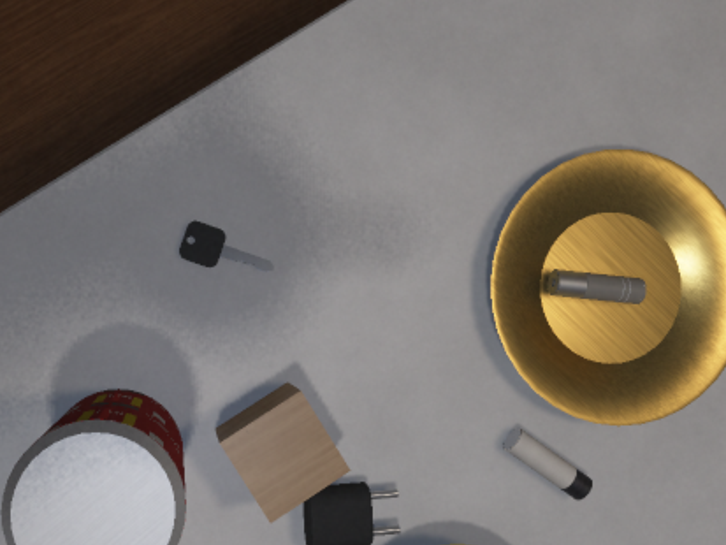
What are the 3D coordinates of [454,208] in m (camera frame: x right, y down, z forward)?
(0.049, -0.034, 0.441)

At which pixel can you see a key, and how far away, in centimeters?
(215, 248), 40.7 centimeters

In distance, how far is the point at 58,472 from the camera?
0.895 feet

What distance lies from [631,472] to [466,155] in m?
0.200

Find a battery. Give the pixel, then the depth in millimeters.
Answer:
(547, 465), 432 millimeters

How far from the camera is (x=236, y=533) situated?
1.331 feet

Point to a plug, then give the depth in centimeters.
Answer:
(343,517), 40.0 centimeters

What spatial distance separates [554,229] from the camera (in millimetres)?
447

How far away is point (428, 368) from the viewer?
0.434 metres

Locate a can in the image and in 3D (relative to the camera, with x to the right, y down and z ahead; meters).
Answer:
(99,498), at (-0.095, 0.081, 0.276)

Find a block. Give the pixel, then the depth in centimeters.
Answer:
(282, 450), 36.8 centimeters

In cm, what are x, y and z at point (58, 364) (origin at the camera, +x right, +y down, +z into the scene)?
(-15.4, 4.7, 38.9)

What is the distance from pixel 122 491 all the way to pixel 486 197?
10.11 inches

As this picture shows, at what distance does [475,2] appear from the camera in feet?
1.474

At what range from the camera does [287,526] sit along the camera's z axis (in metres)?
0.412

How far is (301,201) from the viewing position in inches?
16.60

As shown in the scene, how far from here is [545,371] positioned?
436 mm
